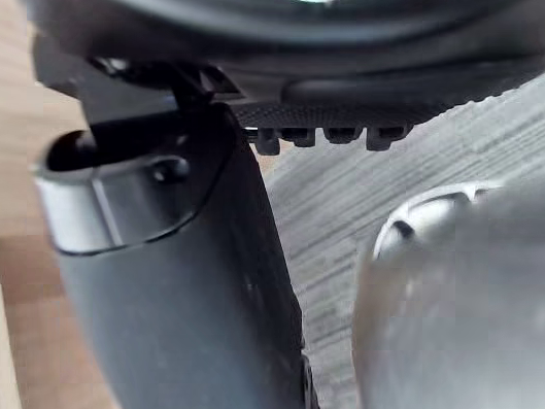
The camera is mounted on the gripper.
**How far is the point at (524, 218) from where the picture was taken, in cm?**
~10.2cm

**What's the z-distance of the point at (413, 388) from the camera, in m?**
~0.084m

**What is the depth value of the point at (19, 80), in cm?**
~31.8cm

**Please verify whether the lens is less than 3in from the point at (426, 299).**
no

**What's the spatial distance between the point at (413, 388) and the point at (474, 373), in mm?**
~18mm

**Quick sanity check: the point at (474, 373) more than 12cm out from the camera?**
no

